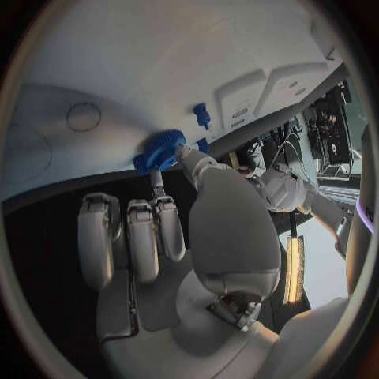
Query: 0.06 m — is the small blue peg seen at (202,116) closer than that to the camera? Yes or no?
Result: No
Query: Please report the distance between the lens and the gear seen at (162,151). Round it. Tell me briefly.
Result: About 0.13 m.
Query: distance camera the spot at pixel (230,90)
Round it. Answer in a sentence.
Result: I'd say 0.08 m.
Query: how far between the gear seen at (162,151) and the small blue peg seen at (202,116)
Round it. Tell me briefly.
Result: Around 0.06 m, point to point.
